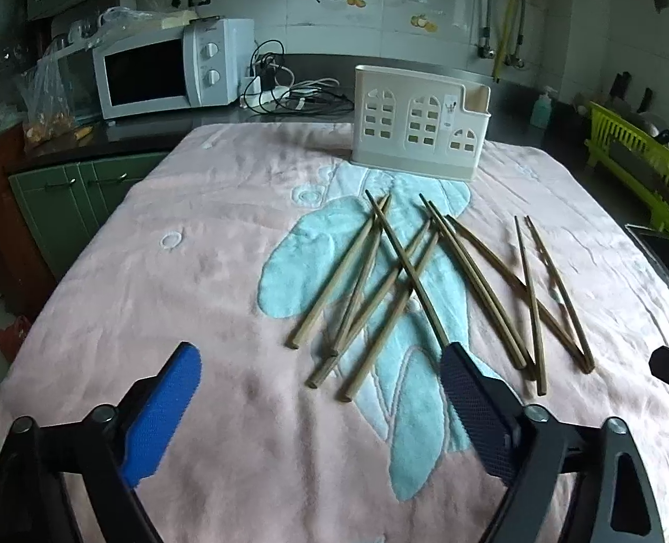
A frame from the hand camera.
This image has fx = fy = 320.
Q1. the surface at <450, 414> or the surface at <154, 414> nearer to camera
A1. The surface at <154, 414>

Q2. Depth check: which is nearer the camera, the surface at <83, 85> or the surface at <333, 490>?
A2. The surface at <333, 490>

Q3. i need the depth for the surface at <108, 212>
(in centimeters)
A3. 73.9 cm

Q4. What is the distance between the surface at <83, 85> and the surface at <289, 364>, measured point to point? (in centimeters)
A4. 115.5 cm

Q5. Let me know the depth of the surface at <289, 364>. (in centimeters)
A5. 21.7 cm

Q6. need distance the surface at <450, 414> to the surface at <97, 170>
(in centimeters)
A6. 91.1 cm

